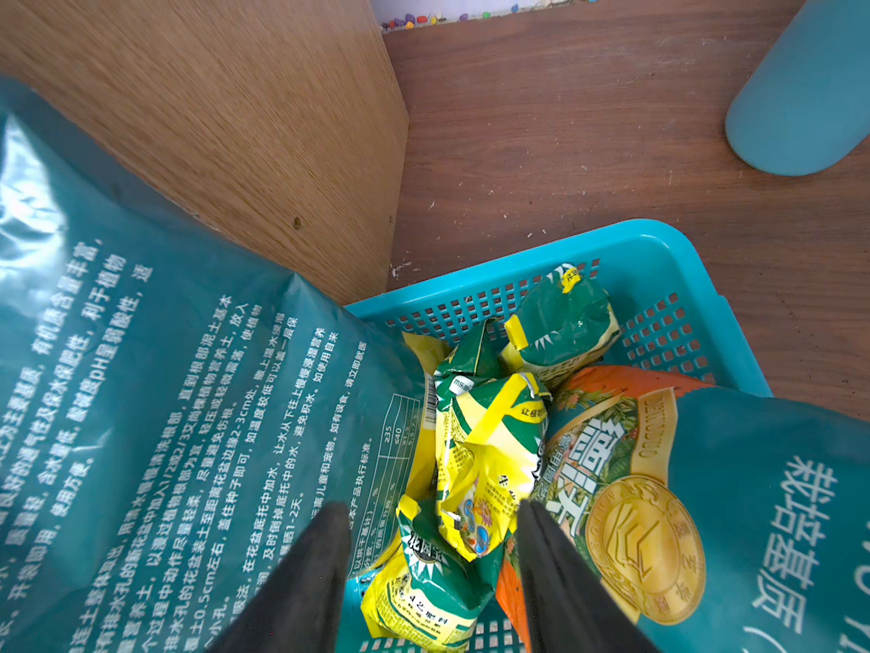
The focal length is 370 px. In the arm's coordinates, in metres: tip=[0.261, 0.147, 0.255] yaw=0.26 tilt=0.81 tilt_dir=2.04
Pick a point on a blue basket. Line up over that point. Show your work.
Blue basket: pixel (655, 248)
Where the gripper would land: (475, 484)
Offset right in the picture ≈ 0.125 m
Offset up in the picture ≈ 0.141 m
Picture right, in the arm's axes = (cos(yaw), sin(yaw)) = (cos(0.26), sin(0.26)) = (0.966, 0.257)
Picture up, in the arm's axes = (-sin(yaw), cos(yaw)) = (-0.257, 0.966)
Move = offset right × picture right + offset up × picture up = 0.125 × (0.966, 0.257) + 0.141 × (-0.257, 0.966) = (0.085, 0.168) m
New position = tip + move = (0.261, 0.147) + (0.085, 0.168) = (0.346, 0.315) m
Length of the move = √(0.085² + 0.168²) = 0.188 m
Lined up before moving (within 0.02 m)? 0.188 ≥ 0.02, so no
